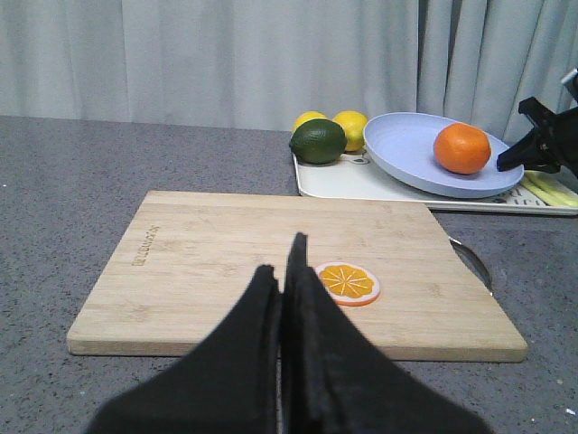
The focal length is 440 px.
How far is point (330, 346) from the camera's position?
78 millimetres

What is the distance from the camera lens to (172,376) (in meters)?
0.07

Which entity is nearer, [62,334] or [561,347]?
[62,334]

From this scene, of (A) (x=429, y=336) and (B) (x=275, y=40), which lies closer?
(A) (x=429, y=336)

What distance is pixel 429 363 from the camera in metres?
0.33

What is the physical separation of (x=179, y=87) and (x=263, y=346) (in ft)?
2.54

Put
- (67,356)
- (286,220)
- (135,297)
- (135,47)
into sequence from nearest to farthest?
(67,356)
(135,297)
(286,220)
(135,47)

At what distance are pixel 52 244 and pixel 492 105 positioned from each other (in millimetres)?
762

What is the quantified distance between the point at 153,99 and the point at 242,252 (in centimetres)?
49.3

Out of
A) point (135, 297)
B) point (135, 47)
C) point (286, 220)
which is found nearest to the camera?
point (135, 297)

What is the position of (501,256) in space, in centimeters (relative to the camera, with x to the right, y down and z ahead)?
(22.4, 6.3, 47.2)

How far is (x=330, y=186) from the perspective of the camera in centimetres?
61.0

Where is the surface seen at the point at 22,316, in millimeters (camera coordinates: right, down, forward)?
(-206, 92, 344)

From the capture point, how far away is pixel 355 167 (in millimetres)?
680

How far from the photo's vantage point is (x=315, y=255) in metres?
0.42

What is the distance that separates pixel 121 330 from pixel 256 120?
0.57 metres

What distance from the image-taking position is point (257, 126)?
836 millimetres

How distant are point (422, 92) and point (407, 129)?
0.11 meters

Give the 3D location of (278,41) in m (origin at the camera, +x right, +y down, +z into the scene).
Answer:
(-0.019, -0.270, 0.770)

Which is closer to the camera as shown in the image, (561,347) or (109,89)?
(561,347)

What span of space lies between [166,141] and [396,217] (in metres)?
0.42

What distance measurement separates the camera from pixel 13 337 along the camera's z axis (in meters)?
0.32

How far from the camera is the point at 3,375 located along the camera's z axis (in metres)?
0.29
